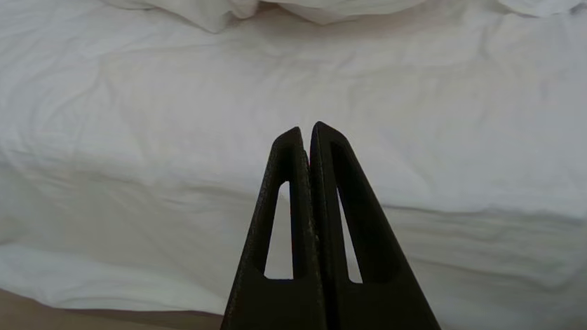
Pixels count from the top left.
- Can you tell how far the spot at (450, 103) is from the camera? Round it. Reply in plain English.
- I'd estimate 0.49 m.
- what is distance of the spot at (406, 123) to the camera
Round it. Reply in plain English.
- Roughly 0.48 m from the viewpoint.
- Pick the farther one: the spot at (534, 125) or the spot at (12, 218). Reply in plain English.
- The more distant is the spot at (12, 218).
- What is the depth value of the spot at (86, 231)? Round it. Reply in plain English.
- About 0.56 m from the camera.
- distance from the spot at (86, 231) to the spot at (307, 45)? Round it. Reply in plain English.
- Somewhere around 0.36 m.
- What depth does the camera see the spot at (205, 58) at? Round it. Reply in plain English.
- The camera is 0.54 m from the spot at (205, 58).
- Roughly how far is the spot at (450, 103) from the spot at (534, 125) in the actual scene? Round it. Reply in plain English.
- roughly 0.08 m
